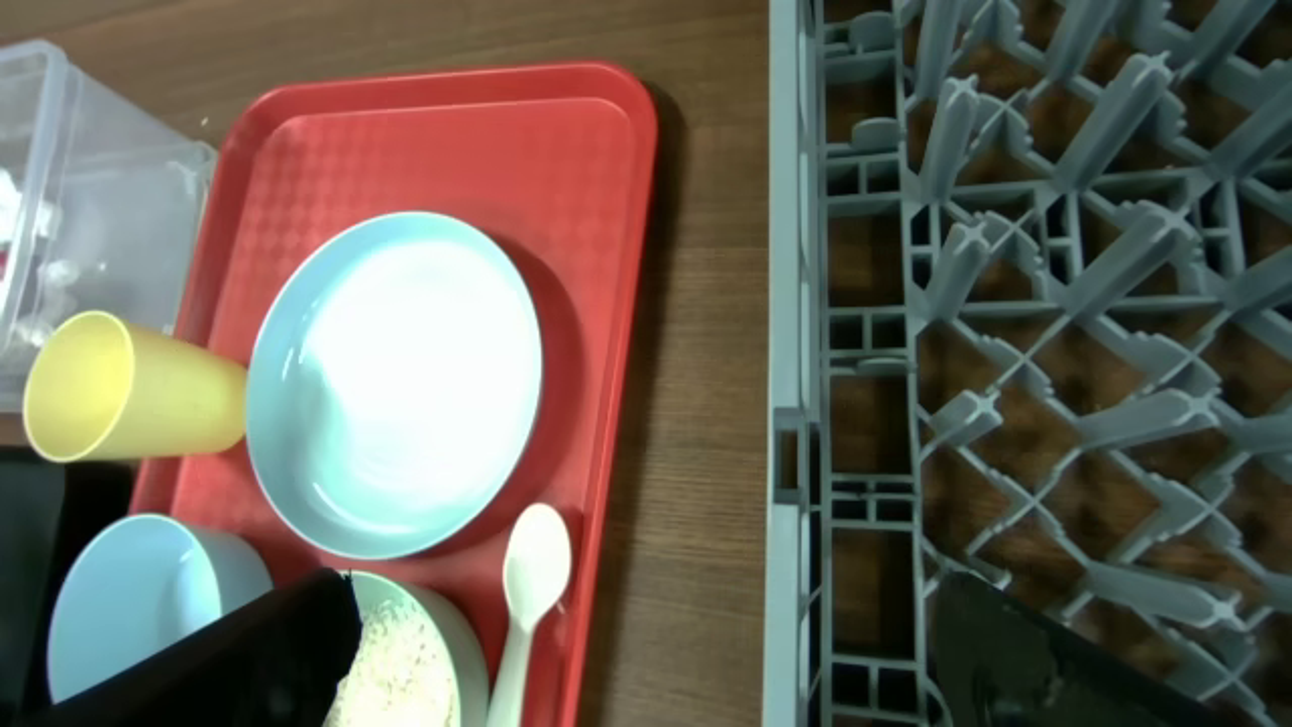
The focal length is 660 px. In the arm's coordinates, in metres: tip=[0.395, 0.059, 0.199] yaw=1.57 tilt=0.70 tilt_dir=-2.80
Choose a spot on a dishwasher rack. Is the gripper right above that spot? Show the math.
Dishwasher rack: pixel (1186, 604)
Spot straight below the gripper: (768, 543)
Gap right in the image ≈ 0.119 m
Gap up in the image ≈ -0.011 m
Image right, in the arm's axes = (cos(yaw), sin(yaw)) = (cos(1.57), sin(1.57)) = (0.001, 1.000)
Image up, in the arm's axes = (-sin(yaw), cos(yaw)) = (-1.000, 0.001)
Move = gap right × image right + gap up × image up = 0.119 × (0.001, 1.000) + (-0.011) × (-1.000, 0.001) = (0.011, 0.119) m
Target = tip + move = (0.395, 0.059) + (0.011, 0.119) = (0.406, 0.178) m
Length of the move = √(0.011² + 0.119²) = 0.120 m
Lined up (within 0.02 m)? 0.120 ≥ 0.02, so no
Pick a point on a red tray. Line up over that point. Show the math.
Red tray: pixel (509, 148)
Spot straight below the gripper: (768, 543)
Gap right in the image ≈ -0.137 m
Gap up in the image ≈ 0.215 m
Image right, in the arm's axes = (cos(yaw), sin(yaw)) = (cos(1.57), sin(1.57)) = (0.001, 1.000)
Image up, in the arm's axes = (-sin(yaw), cos(yaw)) = (-1.000, 0.001)
Move = gap right × image right + gap up × image up = -0.137 × (0.001, 1.000) + 0.215 × (-1.000, 0.001) = (-0.215, -0.137) m
Target = tip + move = (0.395, 0.059) + (-0.215, -0.137) = (0.180, -0.078) m
Length of the move = √((-0.215)² + (-0.137)²) = 0.255 m
Lined up already (within 0.02 m)? 0.255 ≥ 0.02, so no
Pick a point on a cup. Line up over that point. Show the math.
Cup: pixel (132, 394)
Spot straight below the gripper: (768, 543)
Gap right in the image ≈ -0.293 m
Gap up in the image ≈ 0.067 m
Image right, in the arm's axes = (cos(yaw), sin(yaw)) = (cos(1.57), sin(1.57)) = (0.001, 1.000)
Image up, in the arm's axes = (-sin(yaw), cos(yaw)) = (-1.000, 0.001)
Move = gap right × image right + gap up × image up = -0.293 × (0.001, 1.000) + 0.067 × (-1.000, 0.001) = (-0.067, -0.293) m
Target = tip + move = (0.395, 0.059) + (-0.067, -0.293) = (0.328, -0.234) m
Length of the move = √((-0.067)² + (-0.293)²) = 0.301 m
Lined up already (within 0.02 m)? 0.301 ≥ 0.02, so no
